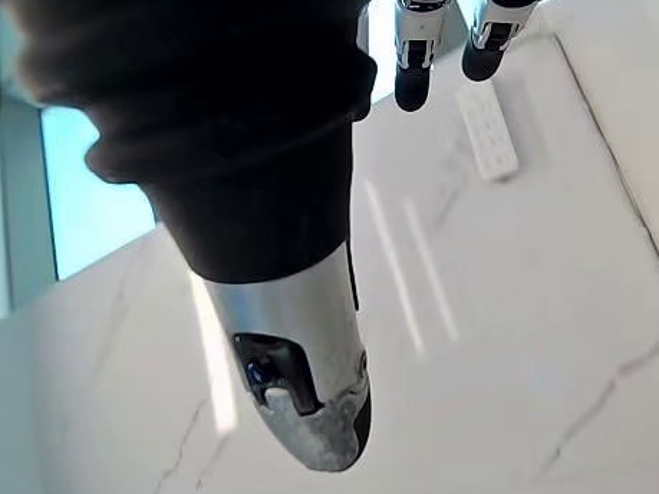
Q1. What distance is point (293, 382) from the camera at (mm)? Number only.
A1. 66

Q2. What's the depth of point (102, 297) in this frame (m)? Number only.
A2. 1.085

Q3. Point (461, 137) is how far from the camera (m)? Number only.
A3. 0.680

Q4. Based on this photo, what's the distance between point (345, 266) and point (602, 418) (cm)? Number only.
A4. 65.4

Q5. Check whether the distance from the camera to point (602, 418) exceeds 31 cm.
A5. yes

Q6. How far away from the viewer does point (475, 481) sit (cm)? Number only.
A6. 63.7

